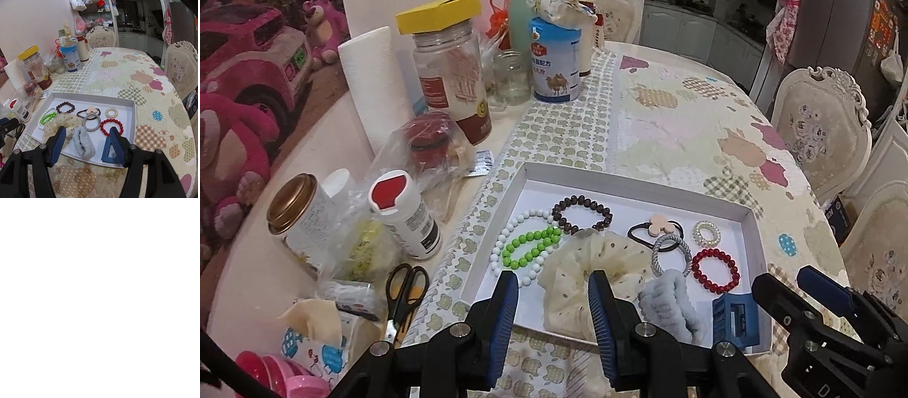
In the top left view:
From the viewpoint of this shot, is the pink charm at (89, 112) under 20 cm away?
no
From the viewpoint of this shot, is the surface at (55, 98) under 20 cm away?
no
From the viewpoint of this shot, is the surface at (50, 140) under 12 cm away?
yes
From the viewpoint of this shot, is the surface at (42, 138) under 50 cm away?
yes
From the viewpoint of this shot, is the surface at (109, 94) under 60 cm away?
yes
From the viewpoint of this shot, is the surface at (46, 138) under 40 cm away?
yes
